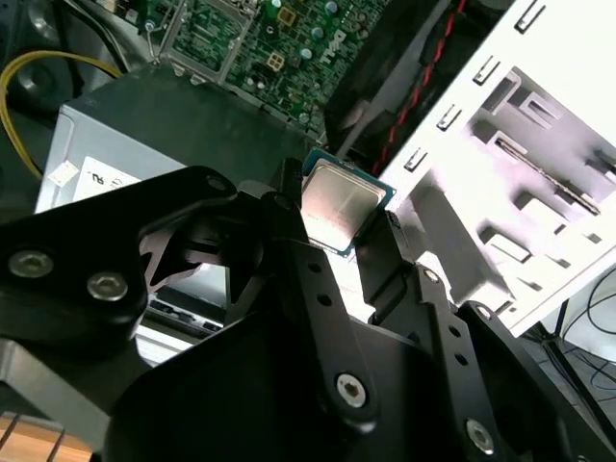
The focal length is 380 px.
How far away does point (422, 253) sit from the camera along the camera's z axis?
35.5cm

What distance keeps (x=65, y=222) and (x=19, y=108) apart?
0.326 metres

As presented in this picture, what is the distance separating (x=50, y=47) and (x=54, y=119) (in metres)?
0.058

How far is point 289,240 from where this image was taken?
0.095 meters

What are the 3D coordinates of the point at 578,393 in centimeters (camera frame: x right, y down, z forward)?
(79.5, 48.1, 110.2)

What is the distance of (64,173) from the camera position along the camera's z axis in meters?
0.188

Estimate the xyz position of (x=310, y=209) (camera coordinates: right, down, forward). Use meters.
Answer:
(0.001, -0.008, 0.149)

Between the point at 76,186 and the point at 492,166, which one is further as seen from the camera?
the point at 492,166

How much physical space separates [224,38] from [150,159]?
0.483 feet

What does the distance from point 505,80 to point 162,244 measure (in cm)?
28.9

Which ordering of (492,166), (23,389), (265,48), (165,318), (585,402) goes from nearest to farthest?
(23,389)
(165,318)
(265,48)
(492,166)
(585,402)

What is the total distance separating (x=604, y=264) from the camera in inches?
16.66

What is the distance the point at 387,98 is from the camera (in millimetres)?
168

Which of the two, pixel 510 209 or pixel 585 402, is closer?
pixel 510 209

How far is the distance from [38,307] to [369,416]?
5.5 cm

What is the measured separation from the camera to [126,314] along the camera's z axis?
63 millimetres

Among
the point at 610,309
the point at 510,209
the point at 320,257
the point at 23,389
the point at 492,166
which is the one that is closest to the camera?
the point at 23,389

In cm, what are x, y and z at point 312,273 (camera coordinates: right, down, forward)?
(0.1, 1.0, 8.6)

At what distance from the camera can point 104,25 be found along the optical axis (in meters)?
0.283

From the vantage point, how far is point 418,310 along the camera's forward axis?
0.339 feet

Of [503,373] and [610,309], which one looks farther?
[610,309]

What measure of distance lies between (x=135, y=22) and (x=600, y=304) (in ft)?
5.680

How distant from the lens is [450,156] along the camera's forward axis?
346 millimetres
